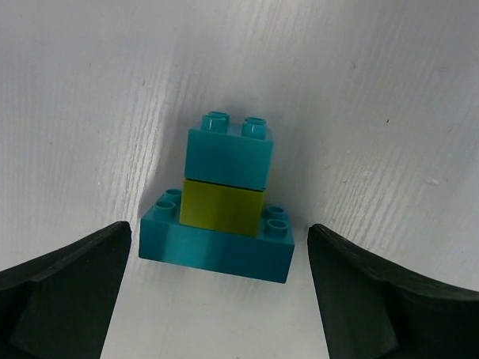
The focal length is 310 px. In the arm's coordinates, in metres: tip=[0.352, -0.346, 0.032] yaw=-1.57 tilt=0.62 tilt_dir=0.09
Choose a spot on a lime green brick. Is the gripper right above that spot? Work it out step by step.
Lime green brick: pixel (216, 207)
Going straight down, the gripper lands at: (216, 229)
Gap right in the image: about 0.003 m
Gap up in the image: about 0.019 m
Image right, in the arm's axes = (cos(yaw), sin(yaw)) = (cos(-1.57), sin(-1.57)) = (0.001, -1.000)
Image up, in the arm's axes = (-sin(yaw), cos(yaw)) = (1.000, 0.001)
Move = gap right * image right + gap up * image up = 0.003 * (0.001, -1.000) + 0.019 * (1.000, 0.001) = (0.019, -0.003) m
Target = tip + move = (0.352, -0.346) + (0.019, -0.003) = (0.371, -0.349) m
Distance to move = sqrt(0.019^2 + (-0.003)^2) = 0.019 m
Lined up (within 0.02 m)? 0.019 < 0.02, so yes
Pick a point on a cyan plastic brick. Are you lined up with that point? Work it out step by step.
Cyan plastic brick: pixel (261, 257)
Going straight down, the gripper lands at: (216, 229)
Gap right in the image: about 0.021 m
Gap up in the image: about -0.002 m
Image right, in the arm's axes = (cos(yaw), sin(yaw)) = (cos(-1.57), sin(-1.57)) = (0.001, -1.000)
Image up, in the arm's axes = (-sin(yaw), cos(yaw)) = (1.000, 0.001)
Move = gap right * image right + gap up * image up = 0.021 * (0.001, -1.000) + (-0.002) * (1.000, 0.001) = (-0.002, -0.021) m
Target = tip + move = (0.352, -0.346) + (-0.002, -0.021) = (0.350, -0.367) m
Distance to move = sqrt((-0.002)^2 + (-0.021)^2) = 0.021 m
Lined up (within 0.02 m)? 0.021 >= 0.02, so no
